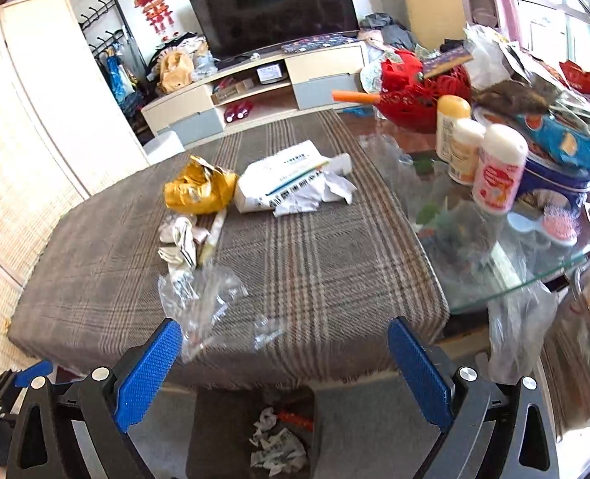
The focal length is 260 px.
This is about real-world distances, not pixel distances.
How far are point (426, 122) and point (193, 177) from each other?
38.7 centimetres

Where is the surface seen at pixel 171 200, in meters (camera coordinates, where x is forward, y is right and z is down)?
(0.333, -0.174, -0.056)

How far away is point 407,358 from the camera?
0.087m

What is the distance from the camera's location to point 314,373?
284 millimetres

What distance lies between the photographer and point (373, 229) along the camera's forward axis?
28.3 cm

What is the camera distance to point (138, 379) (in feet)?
0.212

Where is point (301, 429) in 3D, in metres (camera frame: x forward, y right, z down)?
(0.436, 0.020, 0.402)

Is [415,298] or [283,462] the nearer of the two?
[415,298]

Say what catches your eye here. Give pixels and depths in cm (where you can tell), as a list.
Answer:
- dark bin [220, 447]
- yellow wrapper [198, 188]: 31.2 cm

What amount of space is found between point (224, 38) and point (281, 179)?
1.772 meters

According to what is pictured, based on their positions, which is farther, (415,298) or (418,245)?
(418,245)

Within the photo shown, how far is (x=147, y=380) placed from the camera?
7.1cm

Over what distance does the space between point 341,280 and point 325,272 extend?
19 millimetres

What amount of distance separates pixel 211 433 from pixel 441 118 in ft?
2.010

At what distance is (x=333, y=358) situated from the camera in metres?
0.242

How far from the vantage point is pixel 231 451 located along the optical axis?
1.187 feet

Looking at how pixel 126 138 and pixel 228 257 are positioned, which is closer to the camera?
pixel 228 257

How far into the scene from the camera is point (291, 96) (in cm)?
162.2
